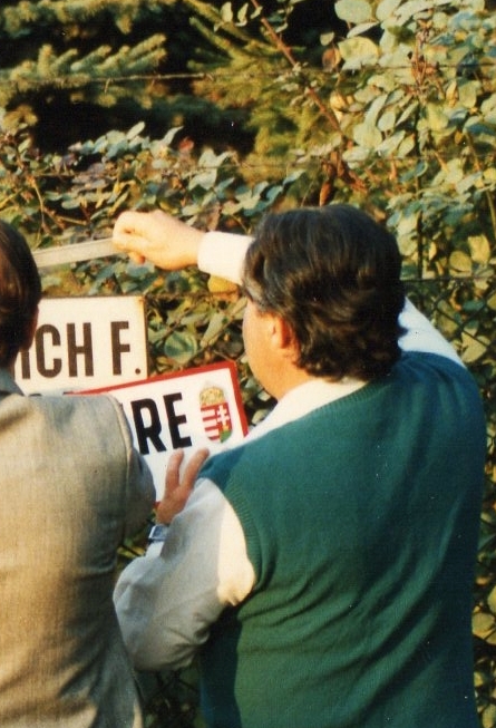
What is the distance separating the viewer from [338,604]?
2.68m

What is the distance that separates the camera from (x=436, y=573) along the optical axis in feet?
9.06

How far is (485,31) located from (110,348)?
55.2 inches

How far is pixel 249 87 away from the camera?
6434 millimetres

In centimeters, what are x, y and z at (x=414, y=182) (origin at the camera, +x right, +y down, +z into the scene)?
(39, -42, 412)

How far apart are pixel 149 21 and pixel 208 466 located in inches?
187

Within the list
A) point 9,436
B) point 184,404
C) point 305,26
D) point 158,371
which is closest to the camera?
point 9,436

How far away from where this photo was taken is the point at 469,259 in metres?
4.15

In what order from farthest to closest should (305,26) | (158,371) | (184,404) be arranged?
(305,26) > (158,371) > (184,404)

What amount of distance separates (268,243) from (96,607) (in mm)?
631

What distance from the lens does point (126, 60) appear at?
22.3ft

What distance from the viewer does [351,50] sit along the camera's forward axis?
422 centimetres

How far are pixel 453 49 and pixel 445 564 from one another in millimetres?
1728

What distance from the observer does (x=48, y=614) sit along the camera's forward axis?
2.58 meters

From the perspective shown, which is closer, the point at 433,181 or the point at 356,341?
the point at 356,341

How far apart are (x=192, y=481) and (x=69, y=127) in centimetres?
448

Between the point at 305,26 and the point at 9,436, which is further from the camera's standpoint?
the point at 305,26

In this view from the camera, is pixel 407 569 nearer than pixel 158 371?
Yes

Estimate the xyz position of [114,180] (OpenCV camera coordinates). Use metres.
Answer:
(-0.33, -0.46, 4.36)

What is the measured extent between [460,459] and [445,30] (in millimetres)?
1629

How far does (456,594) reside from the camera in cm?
283

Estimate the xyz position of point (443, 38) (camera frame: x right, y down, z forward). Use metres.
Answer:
(0.46, -0.76, 4.17)

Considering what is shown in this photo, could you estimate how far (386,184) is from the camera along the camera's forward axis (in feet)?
14.2
